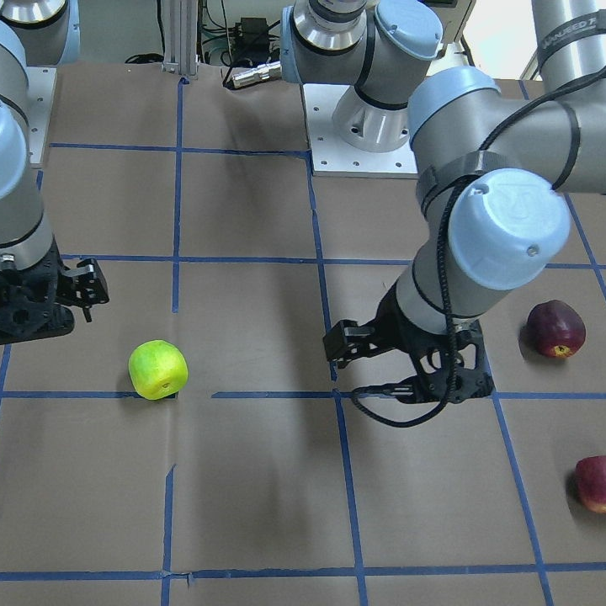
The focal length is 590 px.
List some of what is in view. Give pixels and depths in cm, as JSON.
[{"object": "aluminium frame post", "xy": [181, 16], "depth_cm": 108.8}, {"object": "dark red apple", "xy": [551, 328], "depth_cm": 86.5}, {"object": "bright red apple", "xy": [603, 484], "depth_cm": 75.6}]
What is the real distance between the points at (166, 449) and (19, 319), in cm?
34.6
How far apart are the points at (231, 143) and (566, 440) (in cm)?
73.8
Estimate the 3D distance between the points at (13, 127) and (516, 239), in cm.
37.1
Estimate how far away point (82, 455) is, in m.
0.803
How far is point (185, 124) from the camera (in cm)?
112.6
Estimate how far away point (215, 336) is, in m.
0.903
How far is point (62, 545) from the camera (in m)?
0.745
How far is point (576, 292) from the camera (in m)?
0.980
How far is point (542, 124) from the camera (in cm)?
46.2
